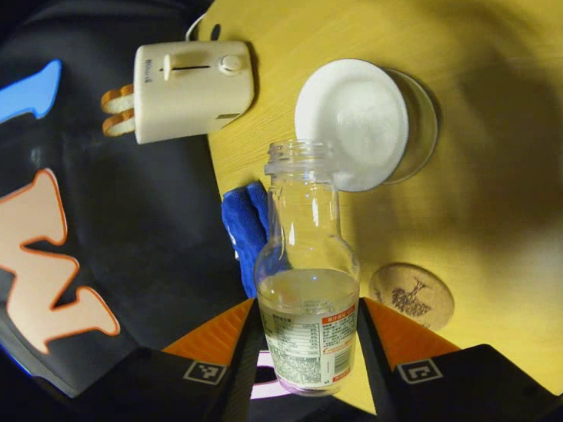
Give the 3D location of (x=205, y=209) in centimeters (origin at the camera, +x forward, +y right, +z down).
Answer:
(50.5, -16.2, -0.3)

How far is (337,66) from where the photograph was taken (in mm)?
114

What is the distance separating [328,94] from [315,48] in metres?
0.103

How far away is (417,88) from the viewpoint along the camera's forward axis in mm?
117

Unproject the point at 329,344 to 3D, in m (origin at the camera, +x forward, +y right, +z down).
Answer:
(0.103, 0.021, 0.075)

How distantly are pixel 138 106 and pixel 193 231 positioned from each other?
322 millimetres

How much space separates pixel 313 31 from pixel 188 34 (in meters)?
0.405

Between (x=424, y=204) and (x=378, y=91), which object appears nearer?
(x=378, y=91)

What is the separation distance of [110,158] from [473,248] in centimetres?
55.1

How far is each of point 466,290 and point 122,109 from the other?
0.453 metres

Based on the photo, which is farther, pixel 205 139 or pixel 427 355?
pixel 205 139

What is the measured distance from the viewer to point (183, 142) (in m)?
0.483

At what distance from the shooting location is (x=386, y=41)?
0.127 m

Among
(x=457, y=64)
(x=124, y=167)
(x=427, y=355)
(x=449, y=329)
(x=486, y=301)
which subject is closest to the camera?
(x=427, y=355)

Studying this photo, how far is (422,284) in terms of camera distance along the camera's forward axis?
0.549 feet

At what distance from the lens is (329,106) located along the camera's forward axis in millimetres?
144

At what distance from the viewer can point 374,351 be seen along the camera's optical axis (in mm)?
79

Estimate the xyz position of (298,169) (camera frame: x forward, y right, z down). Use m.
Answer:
(0.103, 0.007, -0.020)

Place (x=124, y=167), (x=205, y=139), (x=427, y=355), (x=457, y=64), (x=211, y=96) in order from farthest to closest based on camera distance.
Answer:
(x=205, y=139)
(x=124, y=167)
(x=211, y=96)
(x=457, y=64)
(x=427, y=355)

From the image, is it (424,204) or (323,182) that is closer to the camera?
(323,182)

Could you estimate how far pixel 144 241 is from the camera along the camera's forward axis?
42.2cm

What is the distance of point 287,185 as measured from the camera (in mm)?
106

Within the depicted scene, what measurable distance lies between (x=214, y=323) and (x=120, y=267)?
1.292ft
